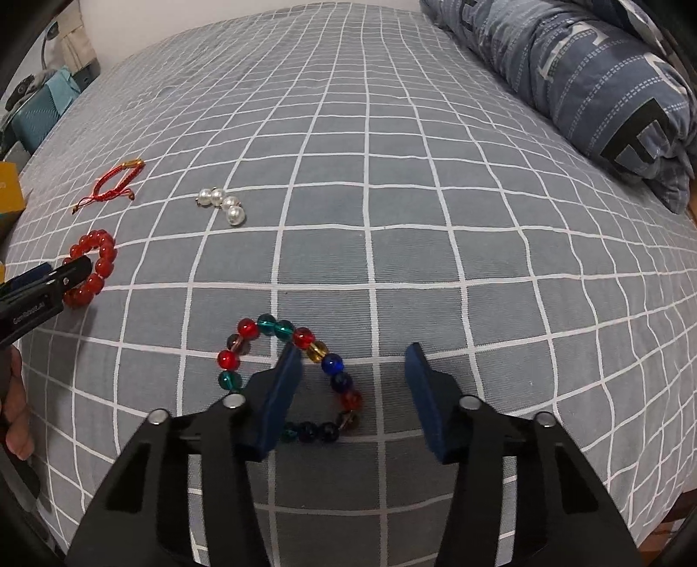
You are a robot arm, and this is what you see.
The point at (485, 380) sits 112 millimeters from the camera.
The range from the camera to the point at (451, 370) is 115 millimeters.
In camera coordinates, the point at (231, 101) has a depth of 252 millimeters.
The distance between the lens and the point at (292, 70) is 314 millimeters.
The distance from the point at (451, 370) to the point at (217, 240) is 144 millimeters.
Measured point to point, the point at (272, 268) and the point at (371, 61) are 425 millimeters apart.
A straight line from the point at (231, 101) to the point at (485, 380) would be 378 millimeters long.
